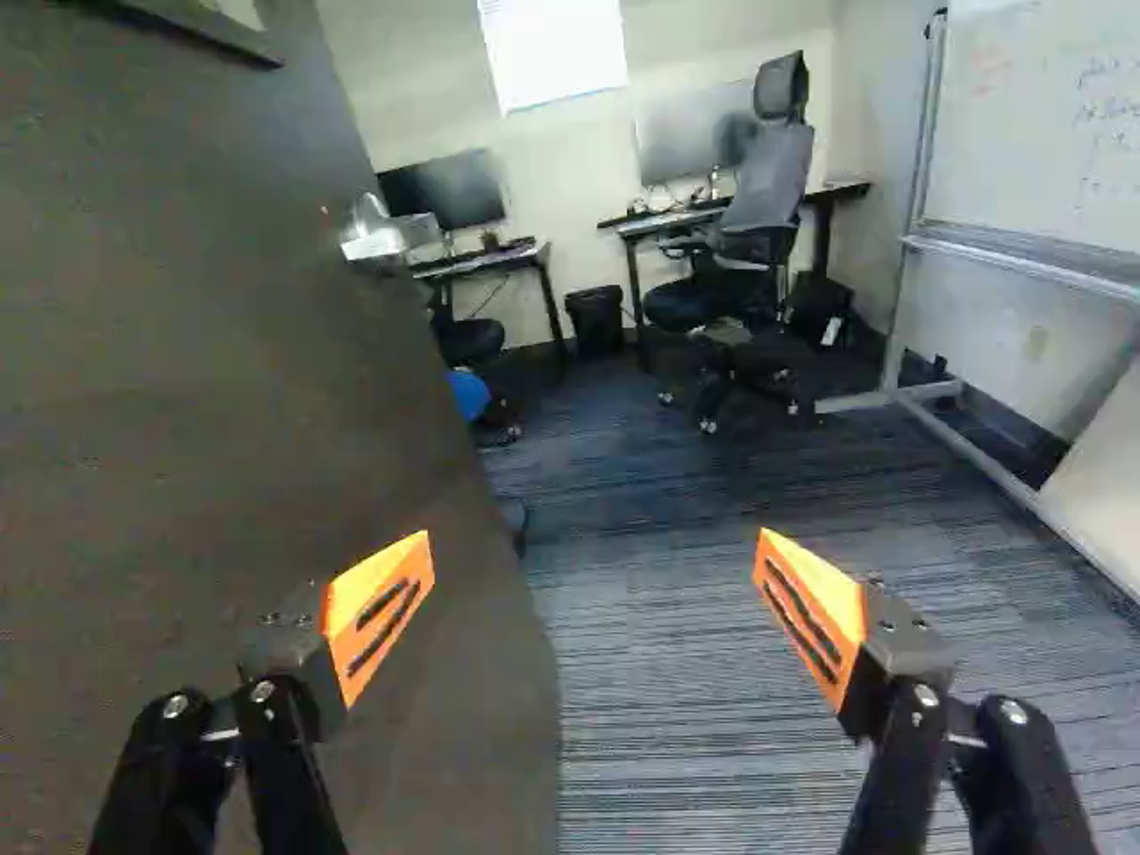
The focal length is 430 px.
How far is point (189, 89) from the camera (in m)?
0.245
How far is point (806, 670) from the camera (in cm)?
93.8
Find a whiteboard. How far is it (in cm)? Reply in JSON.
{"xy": [1035, 155], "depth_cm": 90.6}
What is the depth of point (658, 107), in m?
2.208
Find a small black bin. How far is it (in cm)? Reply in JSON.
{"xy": [595, 307], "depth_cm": 267.8}
